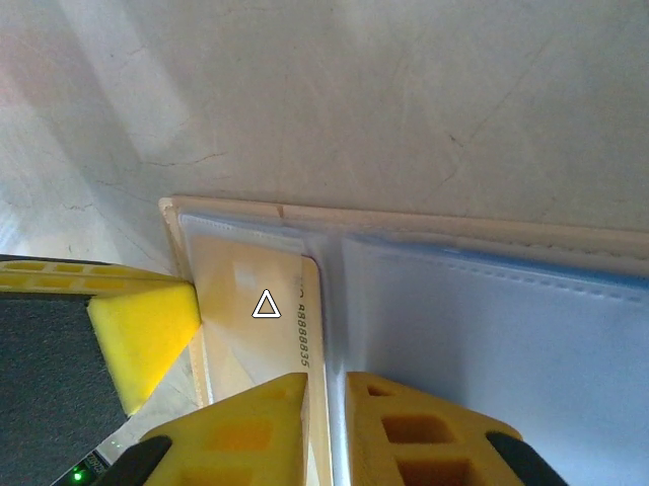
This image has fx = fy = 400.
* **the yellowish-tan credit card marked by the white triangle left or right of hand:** left
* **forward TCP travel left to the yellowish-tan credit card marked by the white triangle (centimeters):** 2.8
